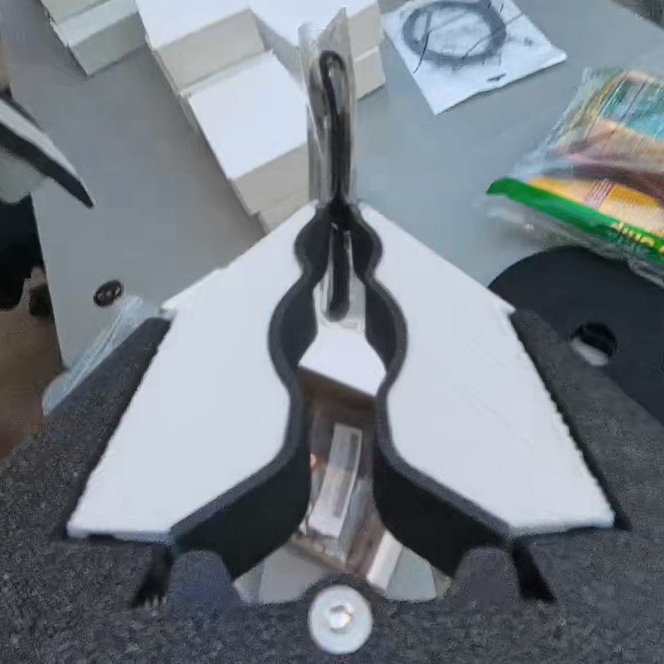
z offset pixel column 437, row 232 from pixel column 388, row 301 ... 0.429 m
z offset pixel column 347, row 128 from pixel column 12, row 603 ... 0.074 m
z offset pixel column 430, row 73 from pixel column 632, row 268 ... 0.203 m
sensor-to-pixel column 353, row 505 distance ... 0.407 m
